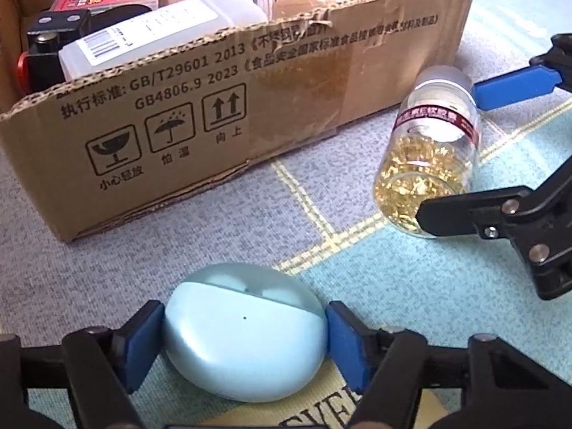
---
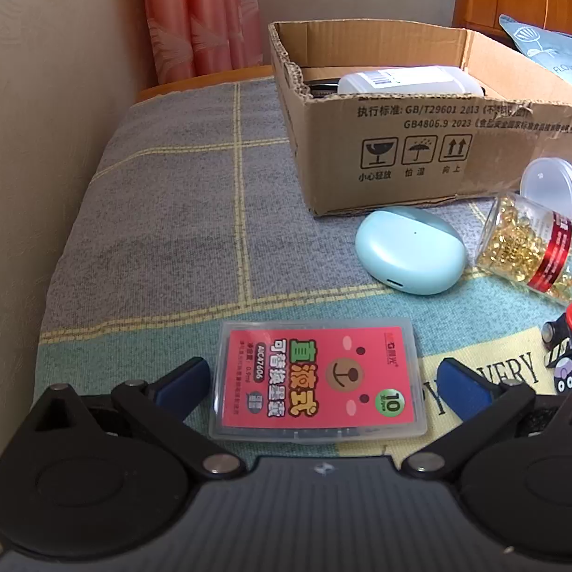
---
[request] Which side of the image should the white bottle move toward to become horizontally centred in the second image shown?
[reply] left
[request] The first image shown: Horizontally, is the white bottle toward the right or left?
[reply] left
